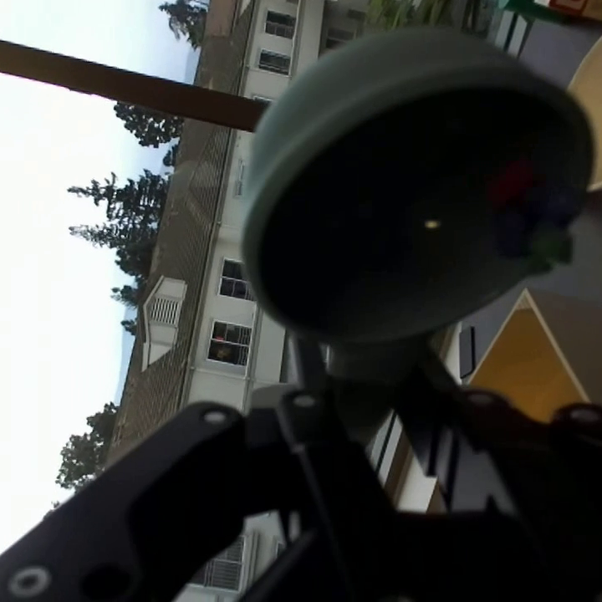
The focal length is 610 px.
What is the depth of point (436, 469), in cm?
13.3
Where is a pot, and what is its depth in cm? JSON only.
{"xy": [415, 208], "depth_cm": 12.4}
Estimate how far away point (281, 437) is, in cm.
12.1
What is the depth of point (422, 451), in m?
0.140
